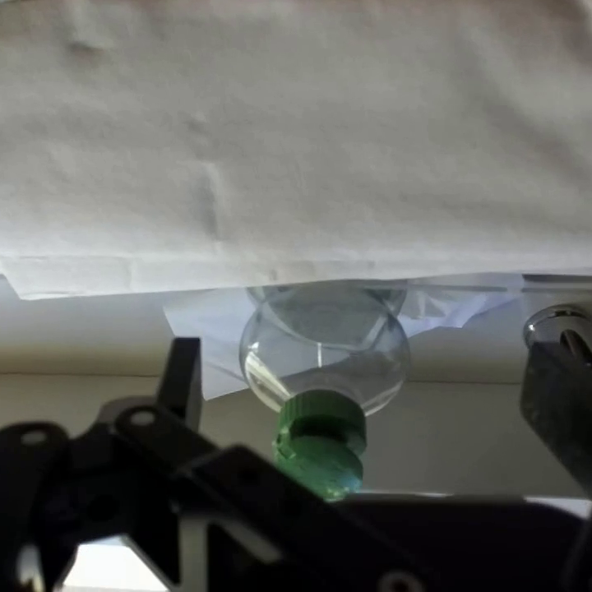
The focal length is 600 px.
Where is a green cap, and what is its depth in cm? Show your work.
Location: (319, 445)
Edges: (275, 439), (363, 448)
Size in the image = √((363 − 275)² + (448 − 439)²) = 88 px
Real size ≈ 2.9 cm
Depth = focal length × real size / size in the image = 600 × 2.9 / 88 = 19.8 cm
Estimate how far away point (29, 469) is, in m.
0.098
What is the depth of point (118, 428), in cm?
11.2
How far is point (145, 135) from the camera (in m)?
0.174
